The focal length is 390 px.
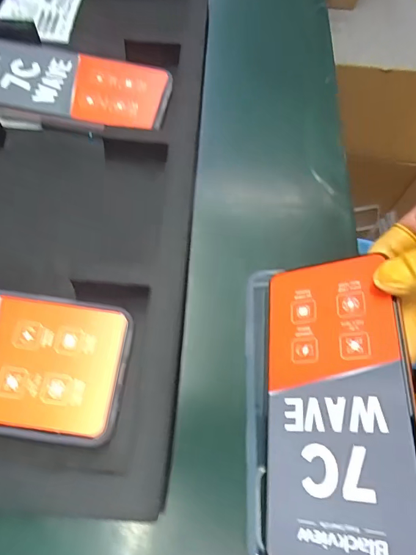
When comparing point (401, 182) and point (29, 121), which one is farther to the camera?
point (401, 182)

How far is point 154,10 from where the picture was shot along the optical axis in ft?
1.255

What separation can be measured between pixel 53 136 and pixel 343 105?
0.638 meters

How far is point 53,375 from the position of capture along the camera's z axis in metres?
0.215

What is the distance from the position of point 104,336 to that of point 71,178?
0.428 feet

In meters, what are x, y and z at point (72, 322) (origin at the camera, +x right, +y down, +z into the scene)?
(-0.081, 0.027, 0.230)

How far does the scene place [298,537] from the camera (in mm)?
188

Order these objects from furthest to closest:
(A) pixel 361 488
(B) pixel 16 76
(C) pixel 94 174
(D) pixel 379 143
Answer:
(D) pixel 379 143
(B) pixel 16 76
(C) pixel 94 174
(A) pixel 361 488

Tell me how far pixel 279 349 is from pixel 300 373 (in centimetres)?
2.1

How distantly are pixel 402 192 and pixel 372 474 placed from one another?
2.835 feet

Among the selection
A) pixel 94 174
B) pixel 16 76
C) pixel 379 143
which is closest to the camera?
pixel 94 174

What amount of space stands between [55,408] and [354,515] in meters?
0.155

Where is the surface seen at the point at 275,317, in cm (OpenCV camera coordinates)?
(4.2, 2.5, 25.2)

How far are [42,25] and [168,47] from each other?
141 millimetres

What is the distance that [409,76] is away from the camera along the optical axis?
72.5cm

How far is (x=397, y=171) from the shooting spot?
869mm

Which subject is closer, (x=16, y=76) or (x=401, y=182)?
(x=16, y=76)

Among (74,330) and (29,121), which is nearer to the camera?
(74,330)

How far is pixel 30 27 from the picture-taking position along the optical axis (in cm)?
34.2

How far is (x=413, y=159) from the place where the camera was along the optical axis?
33.18 inches

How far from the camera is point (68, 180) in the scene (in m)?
0.288

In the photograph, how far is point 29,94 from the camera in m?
0.310

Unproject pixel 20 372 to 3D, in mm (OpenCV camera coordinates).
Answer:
(-105, 53, 214)
